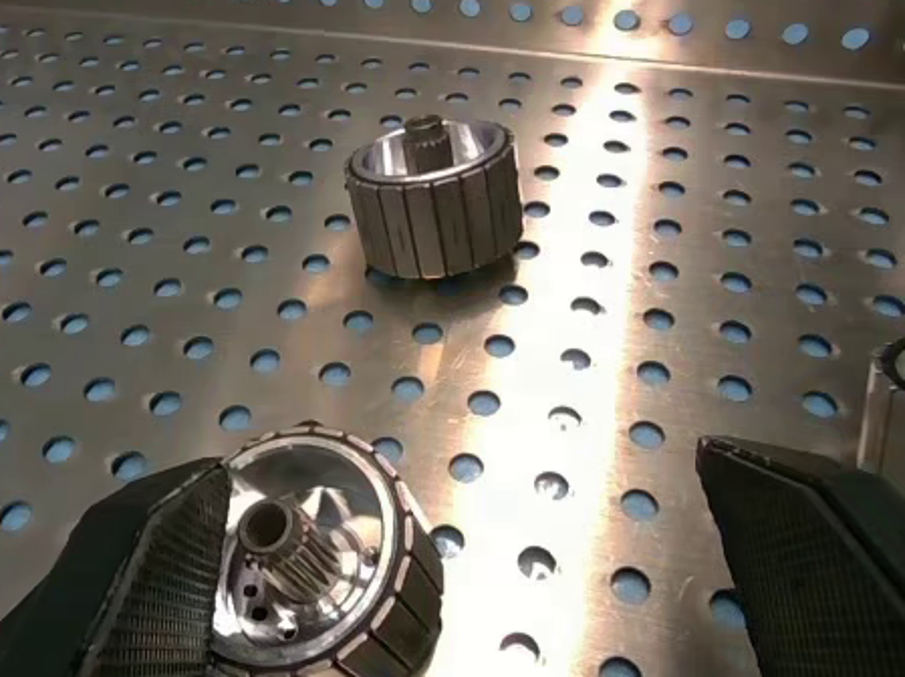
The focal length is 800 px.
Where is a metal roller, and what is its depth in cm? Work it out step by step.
Position in the image: (436, 184)
Endpoints: (354, 207), (516, 185)
Apparent size = √((516 - 354)² + (207 - 185)²) = 163 px
Real size ≈ 3.6 cm
Depth = focal length · real size / apparent size = 800 · 3.6 / 163 = 17.7 cm
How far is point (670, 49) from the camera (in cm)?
23.5
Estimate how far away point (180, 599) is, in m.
0.083
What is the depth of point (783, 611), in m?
0.083
